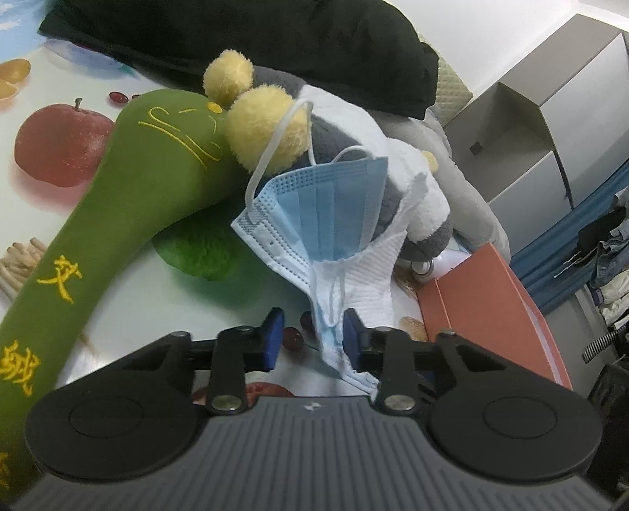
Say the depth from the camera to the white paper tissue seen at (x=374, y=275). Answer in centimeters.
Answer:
22.6 cm
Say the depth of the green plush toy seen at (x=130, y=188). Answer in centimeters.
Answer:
11.6 cm
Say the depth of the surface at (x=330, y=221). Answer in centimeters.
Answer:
16.8 cm
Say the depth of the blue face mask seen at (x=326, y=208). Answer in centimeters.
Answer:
15.9 cm
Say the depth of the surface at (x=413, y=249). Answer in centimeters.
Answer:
30.3 cm
